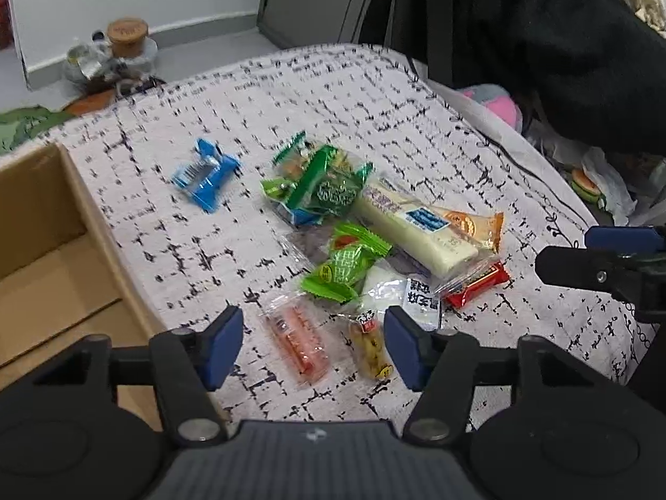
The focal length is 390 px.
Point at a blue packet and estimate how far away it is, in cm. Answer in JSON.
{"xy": [202, 178], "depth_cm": 31.5}
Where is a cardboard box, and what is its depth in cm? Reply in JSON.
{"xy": [11, 269], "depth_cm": 23.7}
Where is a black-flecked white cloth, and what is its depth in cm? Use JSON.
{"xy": [193, 262], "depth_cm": 29.0}
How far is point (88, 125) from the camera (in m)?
0.340
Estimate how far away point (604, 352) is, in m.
0.297
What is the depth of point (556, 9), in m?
0.367
